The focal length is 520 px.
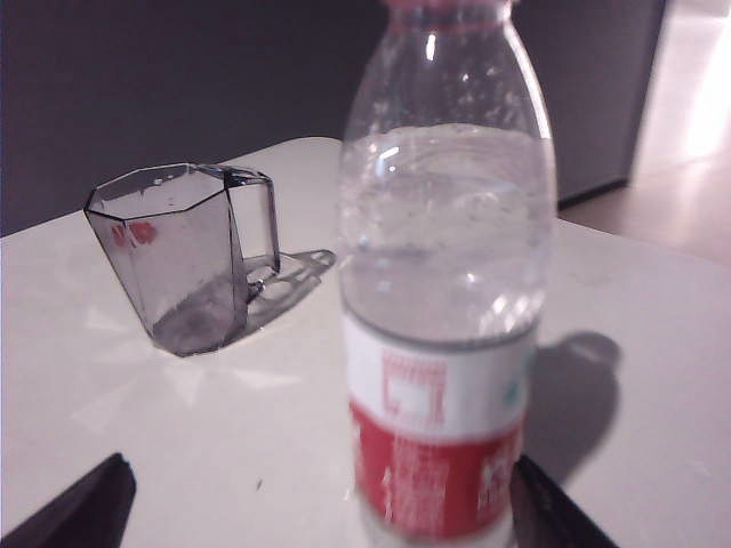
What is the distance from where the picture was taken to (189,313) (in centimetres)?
31.5

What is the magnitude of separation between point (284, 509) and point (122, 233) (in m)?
0.16

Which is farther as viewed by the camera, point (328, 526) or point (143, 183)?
point (143, 183)

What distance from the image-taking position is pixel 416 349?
0.14 meters

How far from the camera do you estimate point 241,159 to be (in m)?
0.64

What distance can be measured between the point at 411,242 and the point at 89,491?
0.280 feet

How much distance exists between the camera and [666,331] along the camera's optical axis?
0.33 m

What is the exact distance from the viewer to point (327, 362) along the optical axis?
12.67 inches

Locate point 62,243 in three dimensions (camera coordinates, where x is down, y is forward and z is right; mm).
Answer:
(-26, 473, -281)

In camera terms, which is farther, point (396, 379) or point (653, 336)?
point (653, 336)

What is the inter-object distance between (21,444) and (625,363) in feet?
1.12

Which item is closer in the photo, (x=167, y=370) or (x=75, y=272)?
(x=167, y=370)

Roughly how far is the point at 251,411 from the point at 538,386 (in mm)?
162

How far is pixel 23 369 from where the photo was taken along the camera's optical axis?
13.03 inches

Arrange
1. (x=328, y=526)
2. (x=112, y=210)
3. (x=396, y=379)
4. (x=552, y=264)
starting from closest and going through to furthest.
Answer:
(x=396, y=379)
(x=328, y=526)
(x=112, y=210)
(x=552, y=264)

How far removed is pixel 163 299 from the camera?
0.30m

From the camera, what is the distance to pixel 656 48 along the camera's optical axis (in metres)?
1.84

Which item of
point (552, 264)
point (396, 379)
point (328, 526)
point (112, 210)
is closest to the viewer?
point (396, 379)

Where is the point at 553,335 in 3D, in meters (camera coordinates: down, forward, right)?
(0.040, 0.333, 0.116)

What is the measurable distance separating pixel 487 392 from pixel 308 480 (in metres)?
0.14

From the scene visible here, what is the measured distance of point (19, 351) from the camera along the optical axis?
347 millimetres

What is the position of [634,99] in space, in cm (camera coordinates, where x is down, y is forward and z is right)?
(-63.5, 192.0, 96.5)

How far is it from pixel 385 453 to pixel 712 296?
11.79 inches
